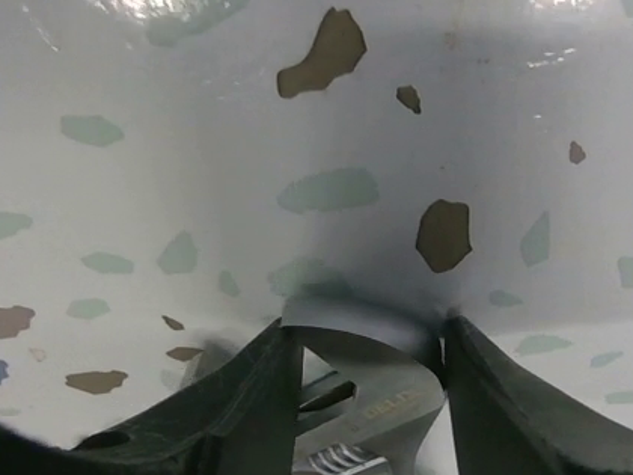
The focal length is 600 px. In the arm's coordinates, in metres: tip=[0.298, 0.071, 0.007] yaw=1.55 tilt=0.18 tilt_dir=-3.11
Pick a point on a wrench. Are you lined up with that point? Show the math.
Wrench: at (368, 413)
Where the gripper would land: (372, 327)
Error right in the image ≈ -0.002 m
Error up in the image ≈ -0.022 m
Image right, in the arm's axes = (cos(yaw), sin(yaw)) = (cos(1.55), sin(1.55)) = (0.021, 1.000)
Image up, in the arm's axes = (-sin(yaw), cos(yaw)) = (-1.000, 0.021)
Move = error right × image right + error up × image up = -0.002 × (0.021, 1.000) + (-0.022) × (-1.000, 0.021) = (0.022, -0.002) m
Goal = tip + move = (0.298, 0.071) + (0.022, -0.002) = (0.320, 0.069) m
Distance to move = √(0.022² + (-0.002)²) = 0.022 m
Lined up (within 0.02 m)? 0.022 ≥ 0.02, so no
